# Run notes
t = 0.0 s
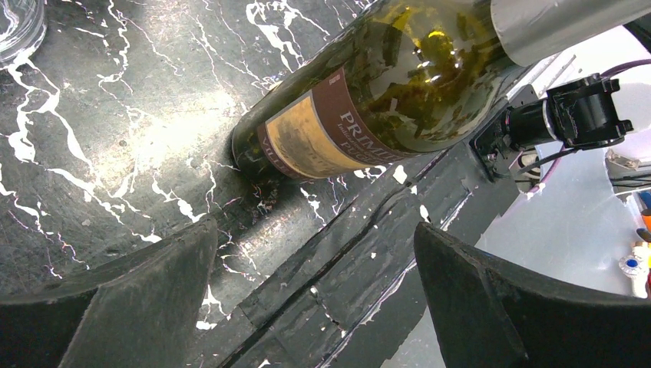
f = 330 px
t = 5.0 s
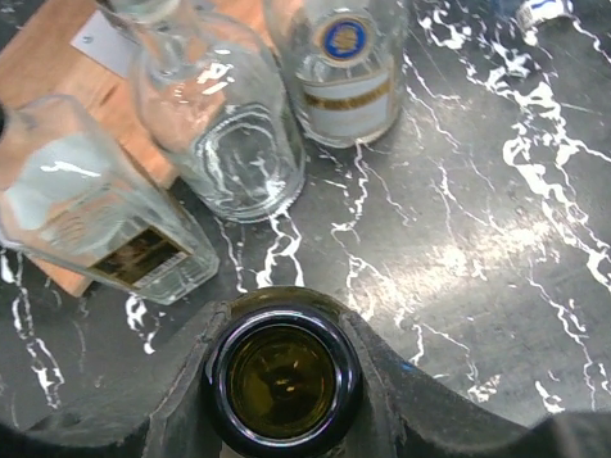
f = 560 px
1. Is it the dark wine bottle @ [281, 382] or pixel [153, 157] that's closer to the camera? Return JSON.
{"answer": "dark wine bottle @ [281, 382]"}
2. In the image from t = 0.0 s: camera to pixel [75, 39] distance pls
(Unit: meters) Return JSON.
{"answer_m": 0.242}
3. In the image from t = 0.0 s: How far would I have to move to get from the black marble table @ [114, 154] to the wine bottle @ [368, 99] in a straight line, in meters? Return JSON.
{"answer_m": 0.206}
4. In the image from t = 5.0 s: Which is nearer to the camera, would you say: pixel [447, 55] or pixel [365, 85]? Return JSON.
{"answer": "pixel [365, 85]"}
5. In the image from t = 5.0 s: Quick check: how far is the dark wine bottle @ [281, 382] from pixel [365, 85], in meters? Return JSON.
{"answer_m": 0.280}
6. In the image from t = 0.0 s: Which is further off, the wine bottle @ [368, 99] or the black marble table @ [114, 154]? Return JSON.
{"answer": "black marble table"}
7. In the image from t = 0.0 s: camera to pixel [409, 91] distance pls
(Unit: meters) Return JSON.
{"answer_m": 0.124}
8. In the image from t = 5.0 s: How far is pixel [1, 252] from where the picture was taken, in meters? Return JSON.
{"answer_m": 0.470}
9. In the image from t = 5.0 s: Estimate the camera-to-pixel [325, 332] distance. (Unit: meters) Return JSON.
{"answer_m": 0.118}
